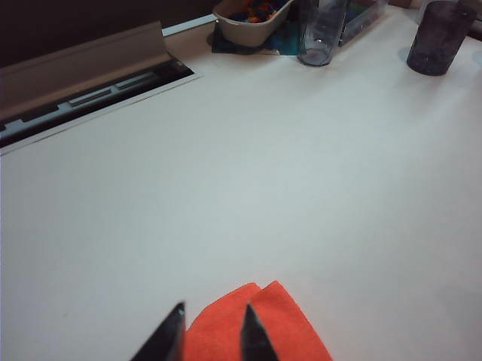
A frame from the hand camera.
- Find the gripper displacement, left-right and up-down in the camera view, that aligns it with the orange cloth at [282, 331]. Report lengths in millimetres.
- 38 mm to the right and 171 mm down in the gripper's own frame.
